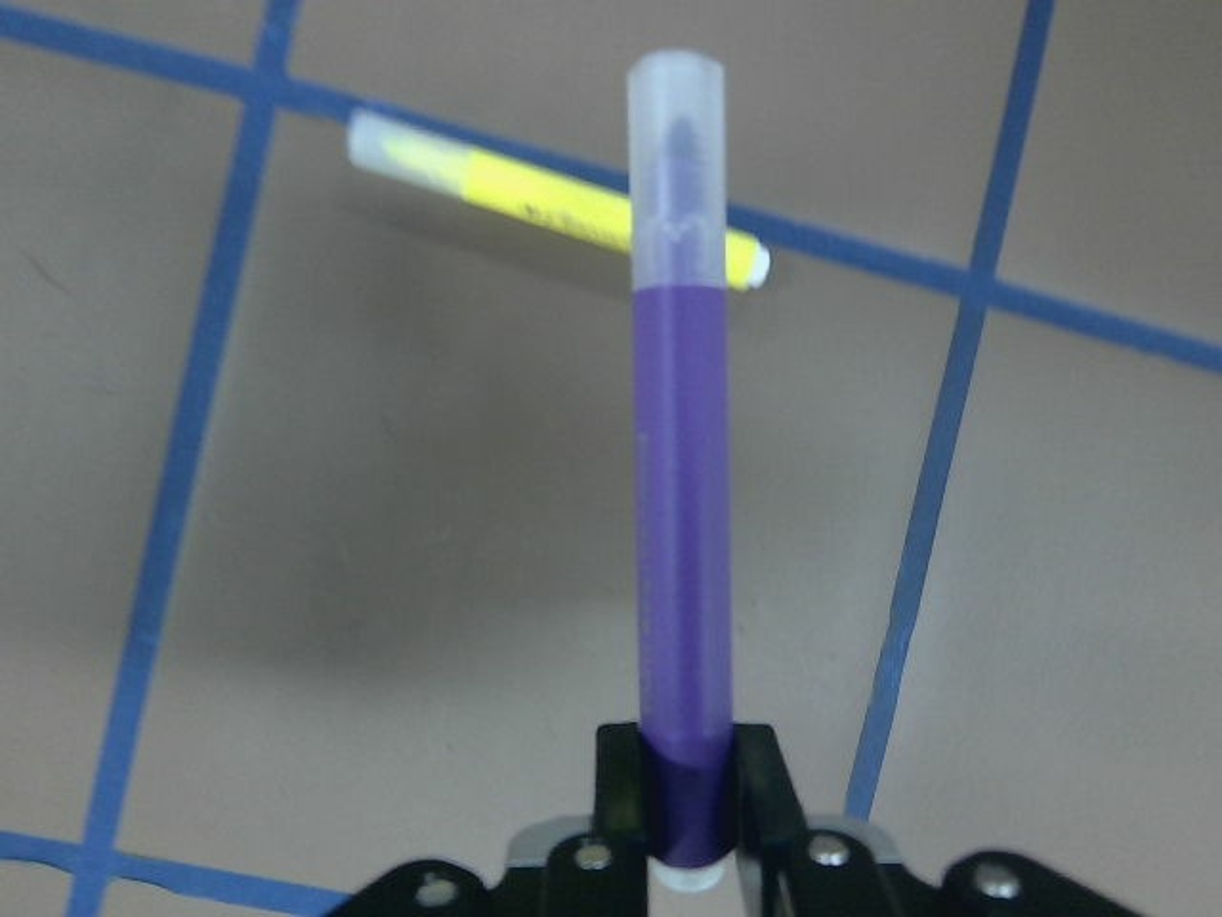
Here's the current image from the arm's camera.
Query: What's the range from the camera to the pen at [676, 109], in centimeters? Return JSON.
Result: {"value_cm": 14.7}
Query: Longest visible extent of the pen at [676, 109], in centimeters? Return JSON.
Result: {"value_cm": 13.5}
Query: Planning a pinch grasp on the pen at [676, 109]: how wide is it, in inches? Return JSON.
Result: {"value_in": 0.6}
